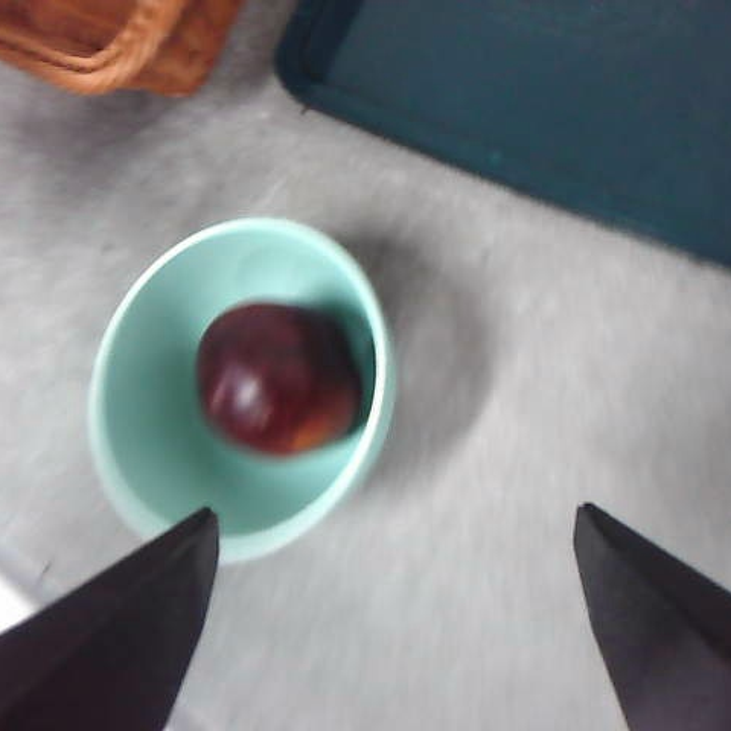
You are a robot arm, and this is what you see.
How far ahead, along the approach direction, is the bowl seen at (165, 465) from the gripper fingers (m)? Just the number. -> 0.134
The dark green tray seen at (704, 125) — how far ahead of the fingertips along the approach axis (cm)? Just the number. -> 17.0
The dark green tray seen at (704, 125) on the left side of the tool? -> no
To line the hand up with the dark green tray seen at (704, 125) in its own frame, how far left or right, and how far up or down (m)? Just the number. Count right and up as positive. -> (0.115, 0.062)
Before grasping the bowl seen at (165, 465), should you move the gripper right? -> no
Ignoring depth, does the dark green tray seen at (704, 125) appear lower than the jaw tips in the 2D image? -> no
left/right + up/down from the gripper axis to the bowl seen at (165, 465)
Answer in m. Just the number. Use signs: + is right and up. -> (-0.091, -0.063)
